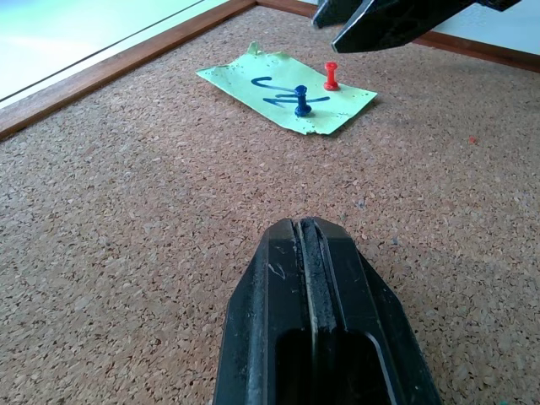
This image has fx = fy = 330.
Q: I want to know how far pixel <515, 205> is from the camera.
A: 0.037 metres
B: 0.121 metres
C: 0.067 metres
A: B
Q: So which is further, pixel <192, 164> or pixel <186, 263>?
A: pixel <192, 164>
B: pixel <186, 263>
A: A
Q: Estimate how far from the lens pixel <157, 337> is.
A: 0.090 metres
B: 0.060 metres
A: A
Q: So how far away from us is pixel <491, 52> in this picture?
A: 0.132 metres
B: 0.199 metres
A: B
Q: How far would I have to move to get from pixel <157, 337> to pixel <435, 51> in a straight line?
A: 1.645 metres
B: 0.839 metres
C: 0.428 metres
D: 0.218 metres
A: D
